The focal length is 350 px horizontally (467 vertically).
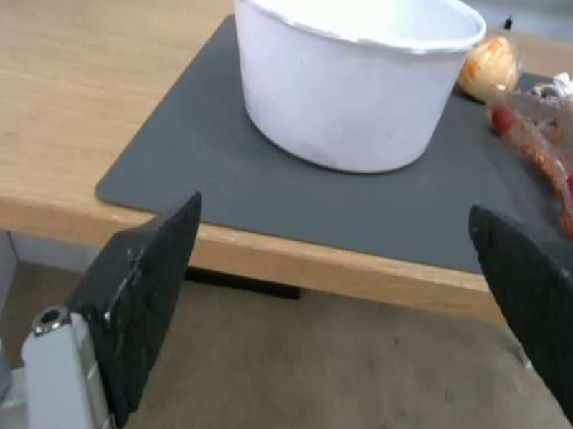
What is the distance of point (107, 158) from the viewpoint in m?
0.266

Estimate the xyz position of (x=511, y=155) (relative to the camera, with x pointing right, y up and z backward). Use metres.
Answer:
(0.224, 0.044, -0.333)

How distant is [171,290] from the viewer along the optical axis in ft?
0.354

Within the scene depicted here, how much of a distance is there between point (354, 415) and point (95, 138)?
35.09 inches

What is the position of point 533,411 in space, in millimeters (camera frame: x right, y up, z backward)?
(746, -448, -1002)

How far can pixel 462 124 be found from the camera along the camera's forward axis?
1.216 feet

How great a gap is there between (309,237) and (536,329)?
14.9 cm

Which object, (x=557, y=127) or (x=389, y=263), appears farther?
(x=557, y=127)

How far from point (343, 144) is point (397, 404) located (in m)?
0.897

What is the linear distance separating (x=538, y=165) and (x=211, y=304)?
102.0cm

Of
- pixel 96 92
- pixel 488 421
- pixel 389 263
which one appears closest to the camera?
pixel 389 263

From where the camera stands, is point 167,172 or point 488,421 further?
point 488,421

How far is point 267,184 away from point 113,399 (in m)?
0.188

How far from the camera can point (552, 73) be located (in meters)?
0.561

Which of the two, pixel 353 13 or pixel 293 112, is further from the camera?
pixel 353 13

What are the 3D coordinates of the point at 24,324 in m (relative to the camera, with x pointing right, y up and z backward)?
(-0.760, -0.240, -1.050)

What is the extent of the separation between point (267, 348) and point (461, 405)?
59.4 cm

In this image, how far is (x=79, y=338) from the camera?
75 millimetres

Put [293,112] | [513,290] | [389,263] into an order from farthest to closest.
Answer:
1. [293,112]
2. [389,263]
3. [513,290]

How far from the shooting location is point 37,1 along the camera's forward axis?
47.9 centimetres

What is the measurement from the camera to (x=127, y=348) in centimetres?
8.6

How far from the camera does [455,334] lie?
45.68 inches

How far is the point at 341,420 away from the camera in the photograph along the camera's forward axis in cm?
95.1
